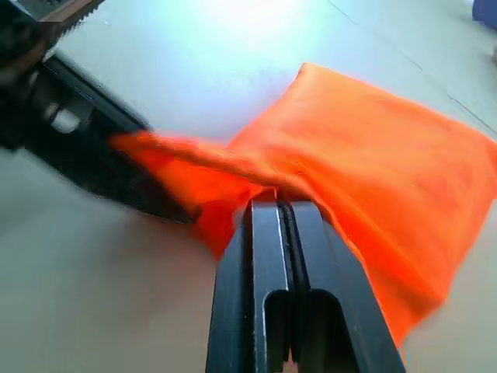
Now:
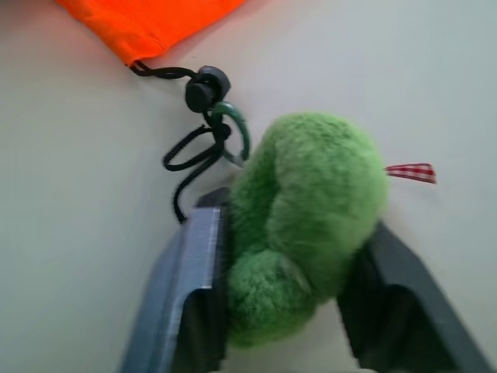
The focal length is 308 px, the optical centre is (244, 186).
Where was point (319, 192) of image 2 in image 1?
out of view
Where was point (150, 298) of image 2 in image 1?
on the gripper
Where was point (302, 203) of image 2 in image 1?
out of view
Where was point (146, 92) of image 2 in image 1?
out of view
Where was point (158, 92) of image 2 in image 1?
out of view
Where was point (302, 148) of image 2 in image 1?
out of view
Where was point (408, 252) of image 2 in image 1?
on the gripper
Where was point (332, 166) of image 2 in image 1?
out of view
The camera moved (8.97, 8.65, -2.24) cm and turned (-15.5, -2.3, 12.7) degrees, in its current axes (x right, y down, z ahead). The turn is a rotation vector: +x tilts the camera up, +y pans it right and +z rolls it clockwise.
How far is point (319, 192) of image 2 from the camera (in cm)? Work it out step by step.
In image 1: out of view, so can't triangulate
Depth ≈ 6.4 cm
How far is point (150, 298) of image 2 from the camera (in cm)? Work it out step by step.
In image 1: it moves with the camera, so can't triangulate
Depth ≈ 6.0 cm
